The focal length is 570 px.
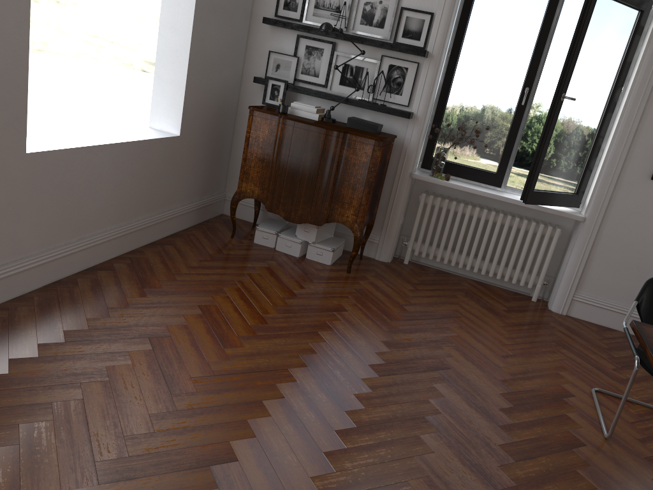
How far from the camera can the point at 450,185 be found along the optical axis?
513 centimetres

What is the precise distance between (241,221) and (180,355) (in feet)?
9.09

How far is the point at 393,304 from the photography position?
4535mm

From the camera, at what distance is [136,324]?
3.42 metres

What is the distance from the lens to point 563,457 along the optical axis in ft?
9.90

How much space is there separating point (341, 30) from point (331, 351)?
2.78 metres

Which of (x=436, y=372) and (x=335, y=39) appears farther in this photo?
(x=335, y=39)

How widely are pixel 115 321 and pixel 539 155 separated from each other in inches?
136

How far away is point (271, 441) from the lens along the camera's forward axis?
265 centimetres

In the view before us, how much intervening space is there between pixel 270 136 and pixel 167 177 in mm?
932

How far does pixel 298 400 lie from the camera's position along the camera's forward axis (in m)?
3.01

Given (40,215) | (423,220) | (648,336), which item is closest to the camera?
(648,336)

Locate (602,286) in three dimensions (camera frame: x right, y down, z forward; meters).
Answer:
(2.44, 0.25, 4.99)

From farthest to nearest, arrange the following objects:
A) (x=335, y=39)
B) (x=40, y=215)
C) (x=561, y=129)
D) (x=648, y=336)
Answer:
(x=335, y=39) > (x=561, y=129) > (x=40, y=215) > (x=648, y=336)

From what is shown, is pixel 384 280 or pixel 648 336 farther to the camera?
pixel 384 280

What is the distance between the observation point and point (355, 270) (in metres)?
5.12

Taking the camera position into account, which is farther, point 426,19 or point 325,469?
point 426,19

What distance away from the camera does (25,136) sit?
10.4ft

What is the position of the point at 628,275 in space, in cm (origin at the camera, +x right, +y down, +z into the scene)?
(262, 16, 491)

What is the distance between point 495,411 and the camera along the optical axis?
3322 mm

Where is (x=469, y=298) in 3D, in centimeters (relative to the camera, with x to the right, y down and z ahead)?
(128, 36, 504)

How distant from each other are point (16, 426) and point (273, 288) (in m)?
2.19

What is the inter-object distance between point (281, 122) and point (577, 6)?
497 cm
